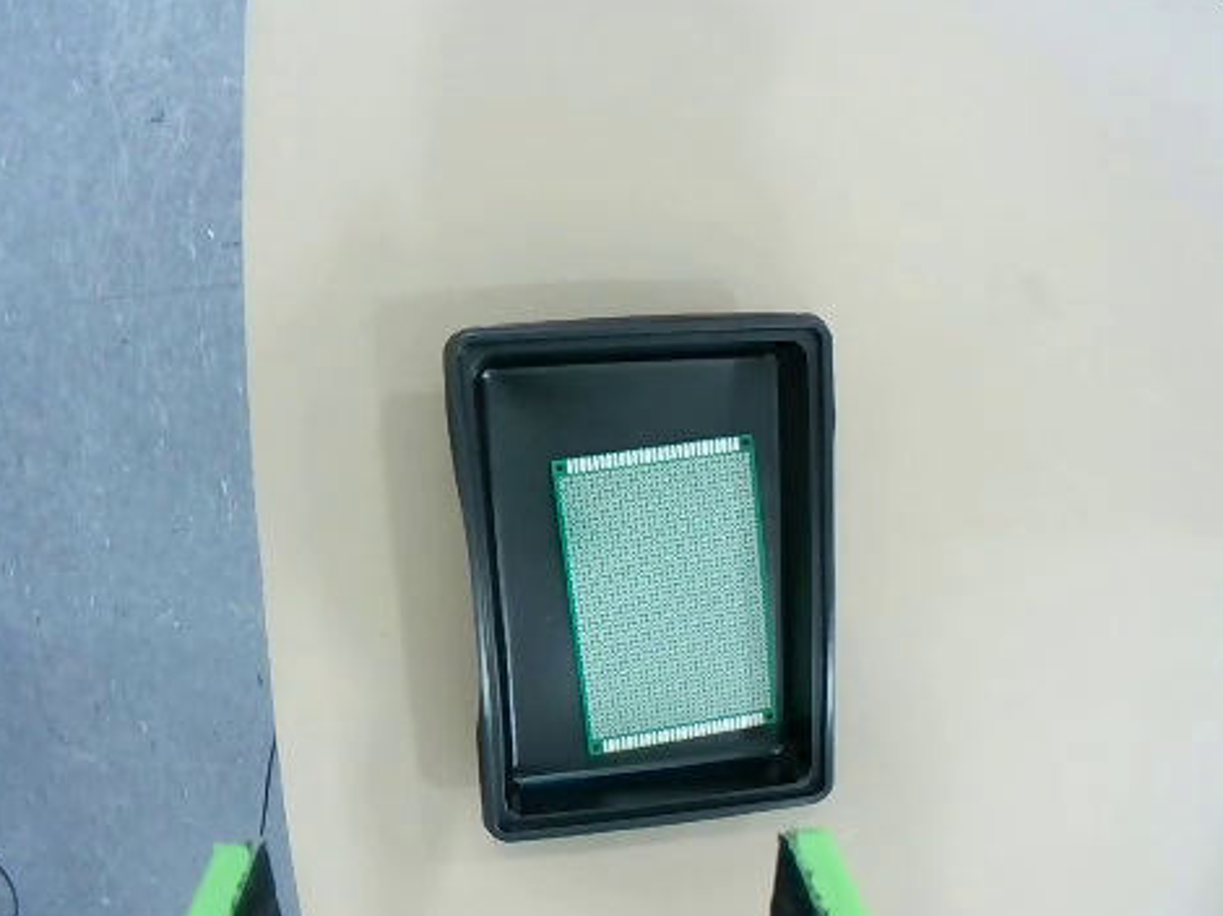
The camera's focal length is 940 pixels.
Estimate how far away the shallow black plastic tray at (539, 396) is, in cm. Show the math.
Real span ≈ 18.8 cm
Edges: (633, 319), (672, 819)
Apparent span = √((672 − 633)² + (819 − 319)²) = 502 px
Distance from the camera = focal length × real span ÷ apparent span = 940 × 18.8 ÷ 502 = 35.2 cm
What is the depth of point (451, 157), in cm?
32.8
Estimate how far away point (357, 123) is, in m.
0.321
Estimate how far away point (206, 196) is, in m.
1.115
